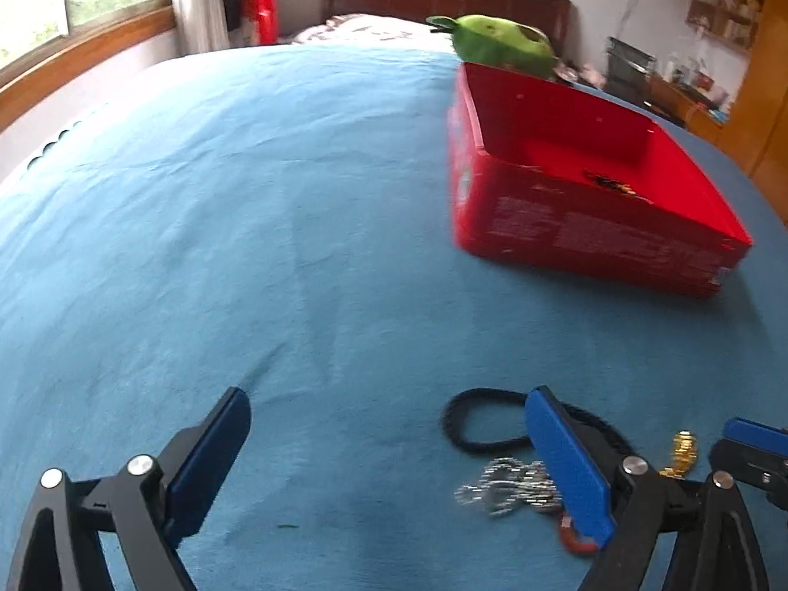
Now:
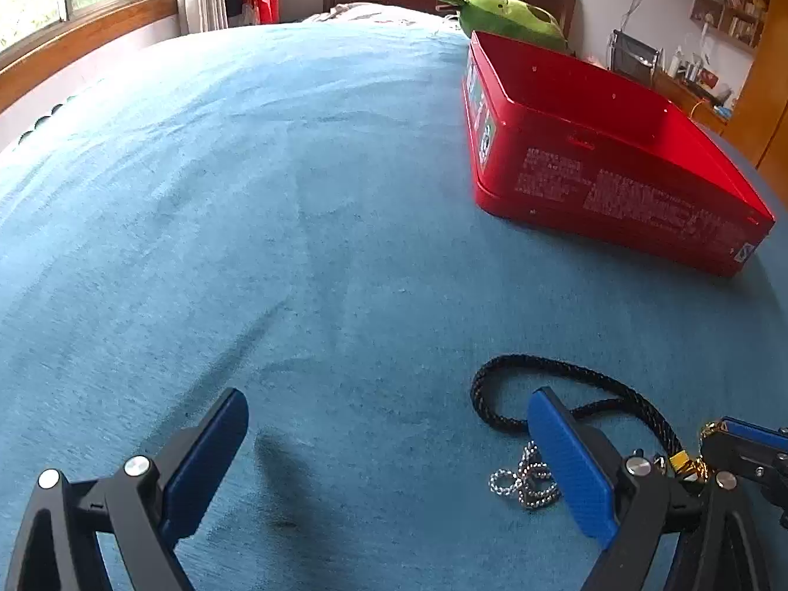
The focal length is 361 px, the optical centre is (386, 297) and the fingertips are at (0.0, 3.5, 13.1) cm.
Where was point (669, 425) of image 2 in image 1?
[630, 445]
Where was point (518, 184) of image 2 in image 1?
[492, 227]
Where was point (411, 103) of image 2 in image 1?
[400, 138]
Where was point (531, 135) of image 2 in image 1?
[503, 185]
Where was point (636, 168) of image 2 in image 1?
[604, 208]
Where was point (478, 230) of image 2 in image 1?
[455, 270]
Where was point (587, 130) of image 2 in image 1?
[556, 176]
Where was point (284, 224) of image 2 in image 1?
[282, 270]
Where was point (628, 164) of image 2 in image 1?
[596, 205]
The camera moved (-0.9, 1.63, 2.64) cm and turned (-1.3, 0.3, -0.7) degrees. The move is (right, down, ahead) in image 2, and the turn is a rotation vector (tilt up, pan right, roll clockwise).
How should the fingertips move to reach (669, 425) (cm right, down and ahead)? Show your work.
Same point in image 1: (630, 445)
Lens distortion: too large to triangulate
Depth ≈ 12.7 cm
Right of the camera ≈ 13.8 cm
Down from the camera ≈ 6.3 cm
Offset = (right, down, depth) - fingertips = (13.8, 6.3, 12.7) - (0.0, 3.5, 13.1) = (13.8, 2.8, -0.4) cm
Between the fingers? no
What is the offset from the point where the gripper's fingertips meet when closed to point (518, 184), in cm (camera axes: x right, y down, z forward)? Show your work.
Same point in image 1: (492, 227)
Lens distortion: too large to triangulate
Depth ≈ 18.3 cm
Right of the camera ≈ 7.2 cm
Down from the camera ≈ -6.2 cm
Offset = (right, down, depth) - fingertips = (7.2, -6.2, 18.3) - (0.0, 3.5, 13.1) = (7.2, -9.7, 5.2) cm
Between the fingers? no
